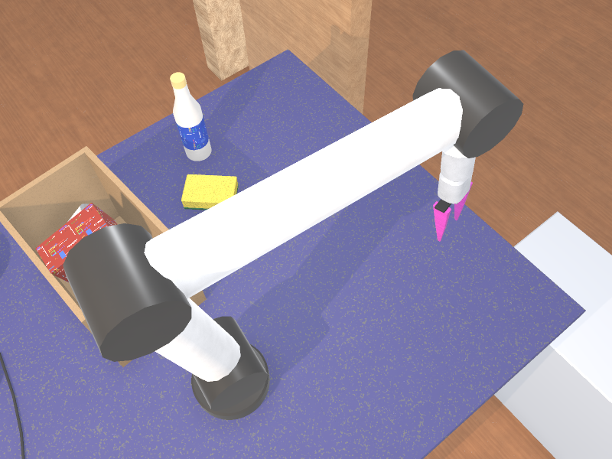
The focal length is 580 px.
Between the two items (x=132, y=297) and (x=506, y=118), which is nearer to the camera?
(x=132, y=297)

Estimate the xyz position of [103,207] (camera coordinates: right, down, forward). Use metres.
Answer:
(-0.424, -0.046, 1.211)

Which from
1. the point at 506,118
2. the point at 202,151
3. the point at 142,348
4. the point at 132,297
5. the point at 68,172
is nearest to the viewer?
the point at 132,297

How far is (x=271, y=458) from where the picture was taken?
99.6 centimetres

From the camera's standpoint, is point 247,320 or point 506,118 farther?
point 247,320

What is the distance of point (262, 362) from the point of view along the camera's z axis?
3.442 ft

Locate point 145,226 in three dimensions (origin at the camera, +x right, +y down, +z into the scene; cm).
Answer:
(-29.9, -0.6, 107.8)

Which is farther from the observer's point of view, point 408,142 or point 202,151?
point 202,151

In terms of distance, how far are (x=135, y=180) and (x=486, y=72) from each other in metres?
0.823

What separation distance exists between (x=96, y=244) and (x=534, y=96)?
2465 mm

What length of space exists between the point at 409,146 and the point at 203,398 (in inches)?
22.73

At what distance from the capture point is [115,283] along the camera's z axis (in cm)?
60.8

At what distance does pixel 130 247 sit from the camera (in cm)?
63.9

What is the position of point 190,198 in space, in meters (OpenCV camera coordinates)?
(-0.250, -0.067, 1.246)

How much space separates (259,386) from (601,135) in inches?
85.06

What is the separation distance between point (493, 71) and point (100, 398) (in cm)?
235.6

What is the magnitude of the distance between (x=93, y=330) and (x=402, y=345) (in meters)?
0.644

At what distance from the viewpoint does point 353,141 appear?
2.436 feet

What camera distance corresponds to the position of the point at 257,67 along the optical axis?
149.7 centimetres

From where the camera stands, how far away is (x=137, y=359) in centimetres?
109.5

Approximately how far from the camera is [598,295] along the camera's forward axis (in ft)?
5.117

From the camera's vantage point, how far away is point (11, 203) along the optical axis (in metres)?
1.031

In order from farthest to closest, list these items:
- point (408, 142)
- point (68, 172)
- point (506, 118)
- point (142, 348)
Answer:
point (68, 172) → point (506, 118) → point (408, 142) → point (142, 348)
